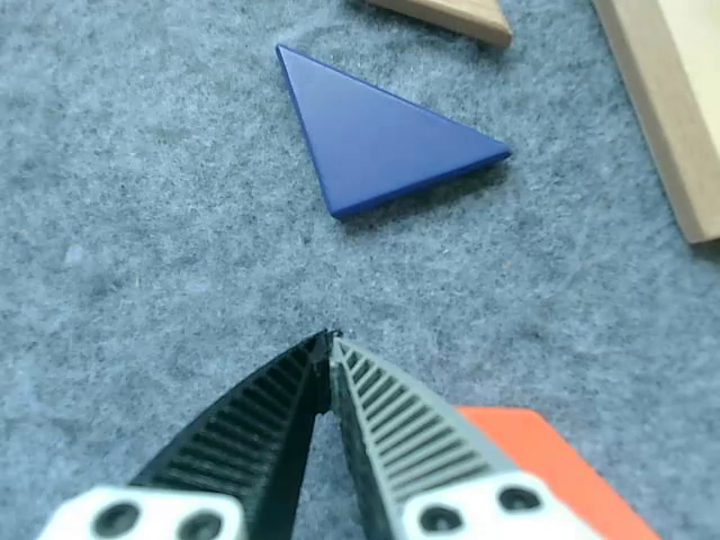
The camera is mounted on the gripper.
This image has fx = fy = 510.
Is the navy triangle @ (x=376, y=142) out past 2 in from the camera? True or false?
true

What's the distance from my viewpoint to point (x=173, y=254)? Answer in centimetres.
~13.9 cm

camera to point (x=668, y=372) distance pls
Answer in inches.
~4.8 in

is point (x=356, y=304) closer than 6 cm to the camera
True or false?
false

